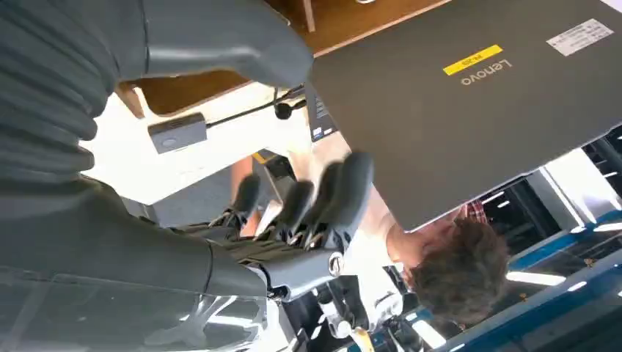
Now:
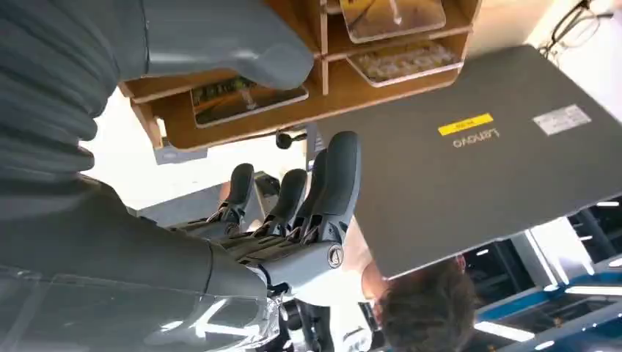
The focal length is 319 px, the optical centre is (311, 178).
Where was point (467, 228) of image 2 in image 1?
[488, 168]
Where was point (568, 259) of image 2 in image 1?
[593, 199]
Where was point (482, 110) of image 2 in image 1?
[489, 42]
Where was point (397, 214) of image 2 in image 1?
[410, 164]
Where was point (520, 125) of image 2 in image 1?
[534, 50]
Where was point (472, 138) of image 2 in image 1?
[482, 73]
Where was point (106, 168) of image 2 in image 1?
[107, 164]
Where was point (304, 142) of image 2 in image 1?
[305, 109]
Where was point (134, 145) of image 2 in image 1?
[129, 135]
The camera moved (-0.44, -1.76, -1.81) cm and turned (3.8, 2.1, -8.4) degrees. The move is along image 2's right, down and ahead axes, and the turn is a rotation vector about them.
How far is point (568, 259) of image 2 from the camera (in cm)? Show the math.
Match in image 1: (593, 199)
Lens distortion: small
Corrected for the turn = (593, 199) rotated by (-3.8, -2.1, 8.4) degrees = (568, 259)
Parallax in x = 568 - 568 = 0 px, too small to triangulate
Estimated depth ~ 384.0 cm
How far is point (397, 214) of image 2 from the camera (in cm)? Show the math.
Match in image 1: (410, 164)
Lens distortion: small
Corrected for the turn = (410, 164) rotated by (-3.8, -2.1, 8.4) degrees = (397, 199)
Parallax in y = 199 - 214 = -15 px
Pixels from centre = 199 - 178 = 21 px
Depth = (focal length * move down - pixels from centre * move ahead) / parallax = (319 * (-1.76) - 21 * (-1.81)) / (-15) = (-561.44 - (-38.01)) / (-15) = -523.43 / (-15) = 34.9 cm
